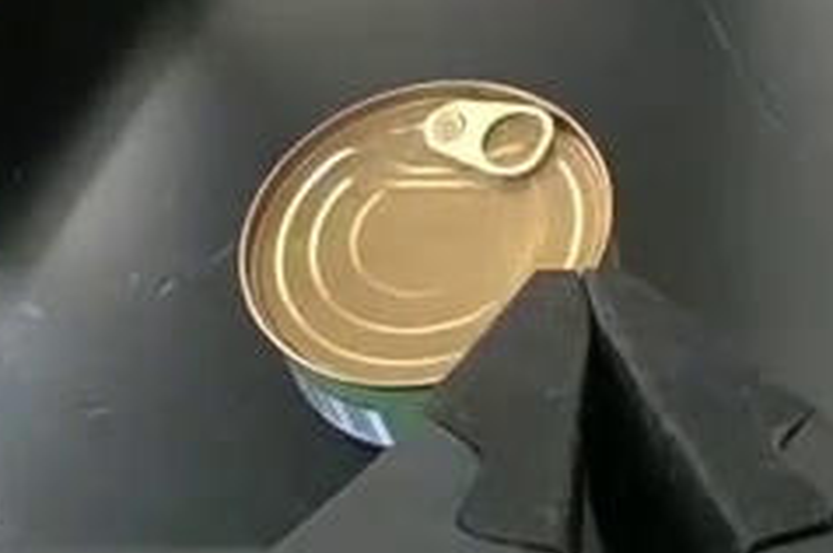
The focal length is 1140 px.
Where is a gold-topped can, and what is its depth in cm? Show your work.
Location: (421, 236)
Edge pixels: (278, 348), (558, 110)
Size in the image = √((558 - 278)² + (348 - 110)²) = 367 px
Actual size ≈ 8.4 cm
Depth = focal length · actual size / size in the image = 1140 · 8.4 / 367 = 26.1 cm
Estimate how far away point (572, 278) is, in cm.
10.3
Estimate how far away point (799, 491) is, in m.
0.064
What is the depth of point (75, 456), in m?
0.272
